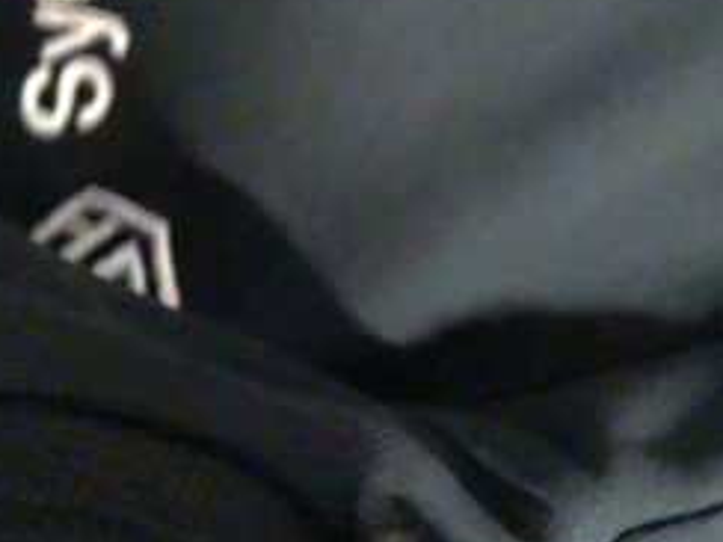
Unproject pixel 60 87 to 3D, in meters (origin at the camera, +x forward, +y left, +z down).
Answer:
(0.118, 0.038, -0.023)

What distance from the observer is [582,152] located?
0.16m

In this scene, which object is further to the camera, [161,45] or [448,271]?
[448,271]

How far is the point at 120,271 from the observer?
124mm

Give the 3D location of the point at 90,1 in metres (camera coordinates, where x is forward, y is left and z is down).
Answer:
(0.119, 0.035, -0.035)

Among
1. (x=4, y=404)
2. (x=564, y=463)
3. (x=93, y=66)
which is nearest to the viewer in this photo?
(x=4, y=404)

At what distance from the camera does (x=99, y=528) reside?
8.3cm

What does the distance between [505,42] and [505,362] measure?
0.161 ft

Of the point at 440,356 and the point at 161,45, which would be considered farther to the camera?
the point at 440,356

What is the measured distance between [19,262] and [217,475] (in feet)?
0.11

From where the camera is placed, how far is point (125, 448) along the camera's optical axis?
0.09 meters

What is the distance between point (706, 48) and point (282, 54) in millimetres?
78

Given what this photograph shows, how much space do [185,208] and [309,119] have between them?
0.02 meters

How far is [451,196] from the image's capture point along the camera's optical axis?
14.8 centimetres

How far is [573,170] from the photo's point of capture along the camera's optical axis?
0.16m

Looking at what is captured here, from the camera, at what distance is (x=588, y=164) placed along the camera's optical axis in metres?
0.16

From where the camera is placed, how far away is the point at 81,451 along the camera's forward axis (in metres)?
0.09

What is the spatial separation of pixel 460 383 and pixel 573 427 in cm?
1.7

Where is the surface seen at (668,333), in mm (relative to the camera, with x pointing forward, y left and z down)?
(170, -50, 10)

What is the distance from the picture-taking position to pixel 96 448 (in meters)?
0.09

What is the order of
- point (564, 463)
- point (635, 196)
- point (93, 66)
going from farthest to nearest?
point (635, 196) > point (564, 463) > point (93, 66)

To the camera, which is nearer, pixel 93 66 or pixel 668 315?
pixel 93 66

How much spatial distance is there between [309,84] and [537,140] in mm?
40
